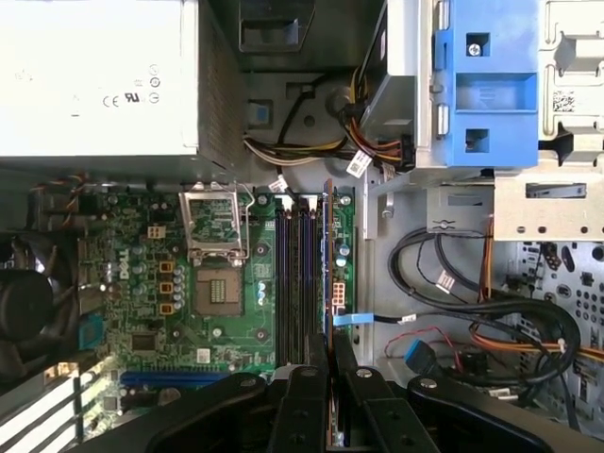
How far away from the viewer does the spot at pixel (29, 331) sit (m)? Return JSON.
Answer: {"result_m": 0.233}
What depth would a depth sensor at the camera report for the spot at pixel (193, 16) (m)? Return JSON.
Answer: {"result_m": 0.180}
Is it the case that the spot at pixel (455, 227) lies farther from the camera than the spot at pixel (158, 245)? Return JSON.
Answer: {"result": false}
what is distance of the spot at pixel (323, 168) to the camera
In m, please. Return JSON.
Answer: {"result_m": 0.333}
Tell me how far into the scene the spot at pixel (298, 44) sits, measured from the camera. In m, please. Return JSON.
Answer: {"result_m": 0.181}
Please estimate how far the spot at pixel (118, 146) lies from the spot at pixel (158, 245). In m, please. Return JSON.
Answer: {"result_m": 0.159}
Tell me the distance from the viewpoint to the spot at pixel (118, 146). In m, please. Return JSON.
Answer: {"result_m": 0.182}
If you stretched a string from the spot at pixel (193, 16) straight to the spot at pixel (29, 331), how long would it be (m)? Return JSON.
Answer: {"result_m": 0.213}
